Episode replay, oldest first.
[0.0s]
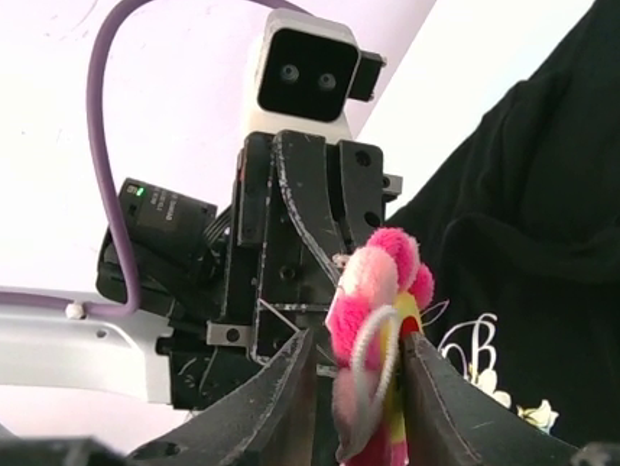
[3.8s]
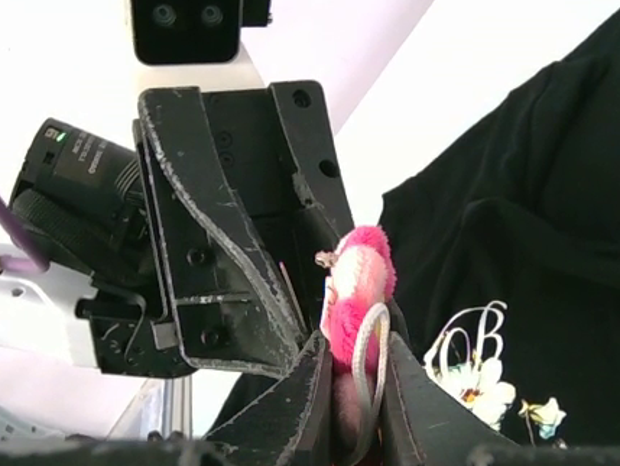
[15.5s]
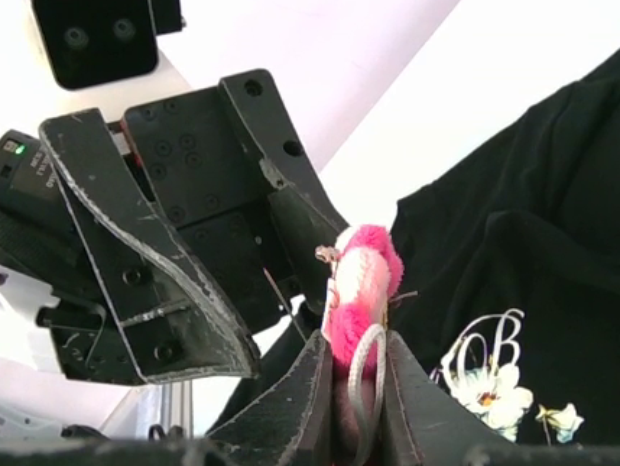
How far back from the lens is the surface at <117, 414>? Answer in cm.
roughly 88.8 centimeters
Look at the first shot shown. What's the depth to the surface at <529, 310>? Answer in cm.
roughly 31.4 centimeters
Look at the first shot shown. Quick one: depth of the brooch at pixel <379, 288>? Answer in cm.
roughly 13.8 centimeters
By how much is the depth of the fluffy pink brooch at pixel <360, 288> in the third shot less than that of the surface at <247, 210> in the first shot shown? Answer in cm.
12.9 centimeters
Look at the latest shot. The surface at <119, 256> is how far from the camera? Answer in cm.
roughly 21.1 centimeters
